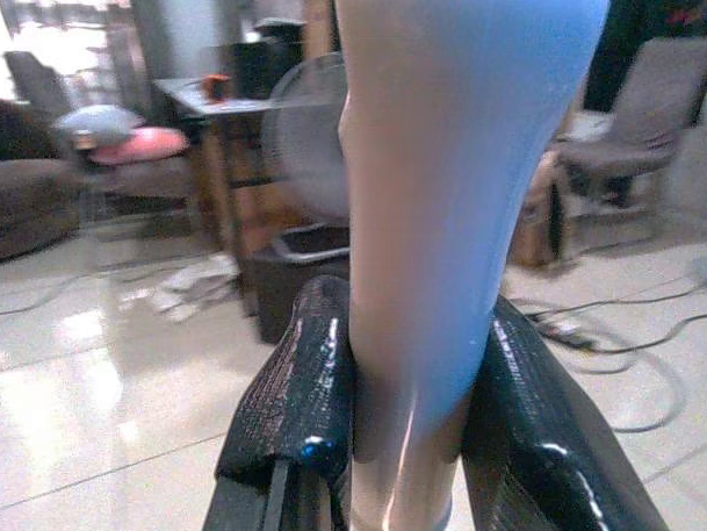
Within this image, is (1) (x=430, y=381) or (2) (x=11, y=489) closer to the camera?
(1) (x=430, y=381)

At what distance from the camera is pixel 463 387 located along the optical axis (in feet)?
0.222

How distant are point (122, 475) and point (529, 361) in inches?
44.70

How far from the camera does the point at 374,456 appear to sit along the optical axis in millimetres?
76

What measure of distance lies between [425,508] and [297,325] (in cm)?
4.4

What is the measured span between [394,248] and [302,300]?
2.4 cm

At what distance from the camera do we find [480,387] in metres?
0.069

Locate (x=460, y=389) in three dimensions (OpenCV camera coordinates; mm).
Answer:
(15, 18, 67)

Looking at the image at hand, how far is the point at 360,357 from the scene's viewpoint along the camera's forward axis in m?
0.069

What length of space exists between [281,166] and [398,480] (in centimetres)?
100.9

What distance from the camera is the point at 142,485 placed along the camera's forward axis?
974mm

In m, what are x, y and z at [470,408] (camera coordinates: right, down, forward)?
(0.018, 0.022, 0.072)

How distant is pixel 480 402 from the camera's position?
0.068m

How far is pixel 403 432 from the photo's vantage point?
0.071 meters

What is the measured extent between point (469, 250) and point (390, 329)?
0.049ft

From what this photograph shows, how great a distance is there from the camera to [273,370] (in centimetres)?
6.3

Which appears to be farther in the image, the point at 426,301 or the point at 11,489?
the point at 11,489

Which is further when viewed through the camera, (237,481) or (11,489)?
(11,489)

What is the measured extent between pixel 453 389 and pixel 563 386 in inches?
0.57

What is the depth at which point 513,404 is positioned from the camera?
6.0 centimetres

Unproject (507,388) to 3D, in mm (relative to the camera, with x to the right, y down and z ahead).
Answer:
(20, 16, 62)
